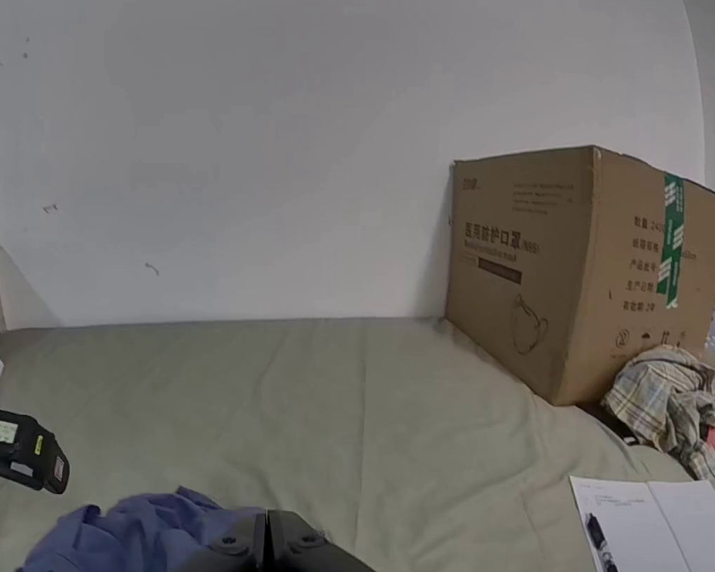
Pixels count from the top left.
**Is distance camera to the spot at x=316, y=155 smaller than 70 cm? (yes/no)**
No.

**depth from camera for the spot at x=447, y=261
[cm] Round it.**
127 cm.

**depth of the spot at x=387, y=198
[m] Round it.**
1.18 m.

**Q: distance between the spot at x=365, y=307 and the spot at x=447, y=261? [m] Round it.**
0.30 m.

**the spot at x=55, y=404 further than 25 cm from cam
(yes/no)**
Yes.

